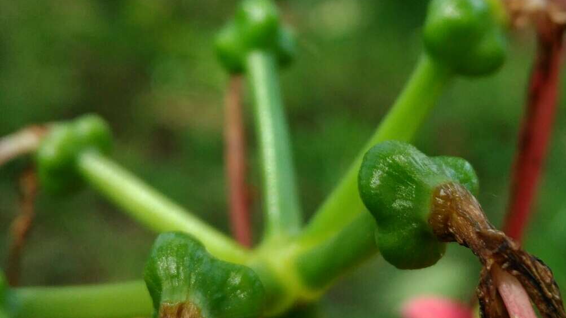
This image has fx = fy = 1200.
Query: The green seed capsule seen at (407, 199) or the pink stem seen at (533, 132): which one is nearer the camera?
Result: the green seed capsule
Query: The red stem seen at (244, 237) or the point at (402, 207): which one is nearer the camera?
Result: the point at (402, 207)
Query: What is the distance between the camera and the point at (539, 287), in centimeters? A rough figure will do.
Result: ~8 centimeters
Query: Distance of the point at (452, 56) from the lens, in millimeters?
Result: ~106 millimeters
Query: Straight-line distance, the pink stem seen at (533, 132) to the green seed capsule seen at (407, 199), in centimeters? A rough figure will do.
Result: ~4 centimeters
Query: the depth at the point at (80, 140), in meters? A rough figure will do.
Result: ~0.12 meters
